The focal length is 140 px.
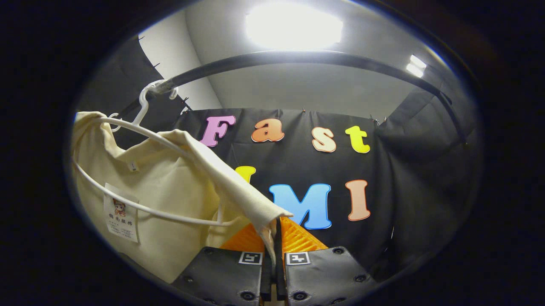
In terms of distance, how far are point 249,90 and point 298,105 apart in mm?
981

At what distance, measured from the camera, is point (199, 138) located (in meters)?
0.950

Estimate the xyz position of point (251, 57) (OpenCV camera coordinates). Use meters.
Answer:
(-0.021, -0.107, 0.097)

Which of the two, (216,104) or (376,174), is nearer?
(376,174)

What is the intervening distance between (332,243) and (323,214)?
0.670 feet

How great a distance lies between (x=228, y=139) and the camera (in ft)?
3.095

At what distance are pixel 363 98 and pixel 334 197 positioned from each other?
7.512ft

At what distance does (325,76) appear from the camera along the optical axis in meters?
1.710

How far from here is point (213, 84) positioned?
6.952 ft

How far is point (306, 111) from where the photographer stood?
1.076 metres

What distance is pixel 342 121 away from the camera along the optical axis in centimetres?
97.8

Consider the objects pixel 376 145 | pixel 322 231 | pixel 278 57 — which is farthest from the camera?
pixel 376 145

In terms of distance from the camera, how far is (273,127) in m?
0.971

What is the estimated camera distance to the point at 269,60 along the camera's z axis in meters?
0.098

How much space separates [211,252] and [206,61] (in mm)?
2725

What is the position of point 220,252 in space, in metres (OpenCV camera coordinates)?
(-0.035, 0.071, 0.063)

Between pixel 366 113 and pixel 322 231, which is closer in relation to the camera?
pixel 322 231

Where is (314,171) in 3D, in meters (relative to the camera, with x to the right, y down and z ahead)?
(0.236, 0.103, 0.761)

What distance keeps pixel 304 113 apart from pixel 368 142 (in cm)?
57.8

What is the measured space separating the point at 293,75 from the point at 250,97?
97.3 cm

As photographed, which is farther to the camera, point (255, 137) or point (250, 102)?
point (250, 102)

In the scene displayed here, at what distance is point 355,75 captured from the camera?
4.950 feet

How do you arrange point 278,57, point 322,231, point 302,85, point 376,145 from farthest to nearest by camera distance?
point 302,85 → point 376,145 → point 322,231 → point 278,57
